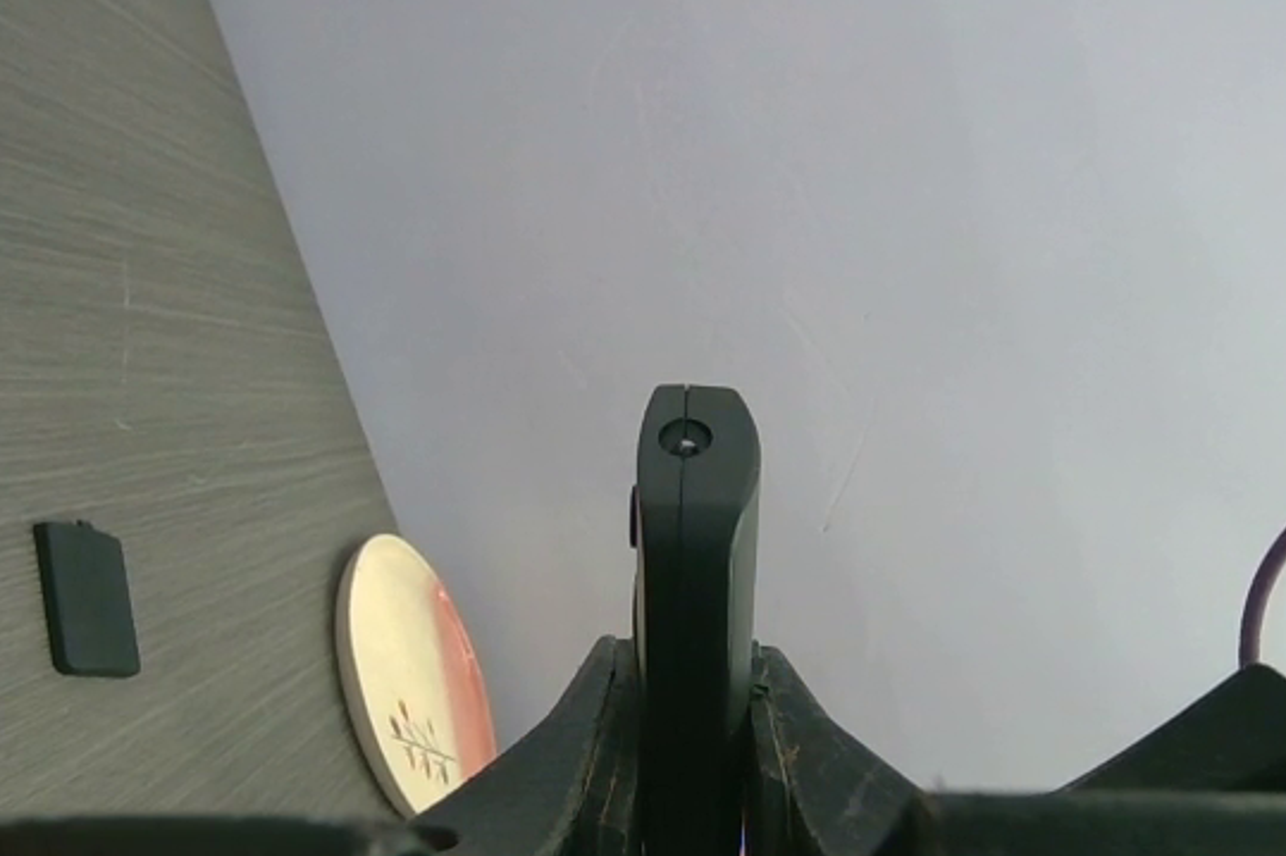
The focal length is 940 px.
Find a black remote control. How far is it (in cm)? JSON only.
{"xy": [700, 547], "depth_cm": 9.5}
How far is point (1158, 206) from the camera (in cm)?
70.4
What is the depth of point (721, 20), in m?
0.680
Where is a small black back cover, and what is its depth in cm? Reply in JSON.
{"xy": [89, 597], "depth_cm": 34.3}
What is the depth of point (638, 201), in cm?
69.9
